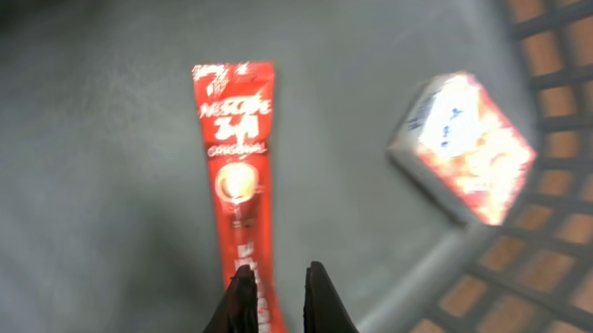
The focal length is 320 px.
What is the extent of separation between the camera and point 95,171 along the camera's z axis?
0.128m

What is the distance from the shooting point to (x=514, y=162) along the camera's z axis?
18.3 centimetres

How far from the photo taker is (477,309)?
0.544ft

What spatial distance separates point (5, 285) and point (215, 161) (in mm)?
91

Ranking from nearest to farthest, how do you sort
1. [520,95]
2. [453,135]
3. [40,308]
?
[40,308]
[453,135]
[520,95]

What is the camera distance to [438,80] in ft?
0.603

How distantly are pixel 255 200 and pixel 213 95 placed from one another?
49mm

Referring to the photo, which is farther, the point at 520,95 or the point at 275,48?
the point at 520,95

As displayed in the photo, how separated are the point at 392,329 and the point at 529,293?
70 millimetres

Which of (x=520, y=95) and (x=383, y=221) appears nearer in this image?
(x=383, y=221)

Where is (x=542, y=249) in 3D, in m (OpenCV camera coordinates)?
(0.132, 0.044, 0.174)

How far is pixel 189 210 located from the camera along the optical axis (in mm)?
143

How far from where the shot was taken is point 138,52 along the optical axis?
13.2 cm

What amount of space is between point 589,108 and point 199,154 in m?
0.216

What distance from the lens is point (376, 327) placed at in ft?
0.577

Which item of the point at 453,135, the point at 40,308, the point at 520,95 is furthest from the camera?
the point at 520,95

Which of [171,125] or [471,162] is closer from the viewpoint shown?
[171,125]

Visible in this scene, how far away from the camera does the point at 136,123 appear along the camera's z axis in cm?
13.3

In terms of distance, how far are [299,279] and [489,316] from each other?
0.095 m

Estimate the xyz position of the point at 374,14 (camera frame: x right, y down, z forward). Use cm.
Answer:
(4.2, -8.2, 17.5)

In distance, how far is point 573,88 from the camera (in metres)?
0.186

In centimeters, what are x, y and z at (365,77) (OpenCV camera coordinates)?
(3.7, -4.8, 17.5)

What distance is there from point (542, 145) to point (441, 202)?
84 mm
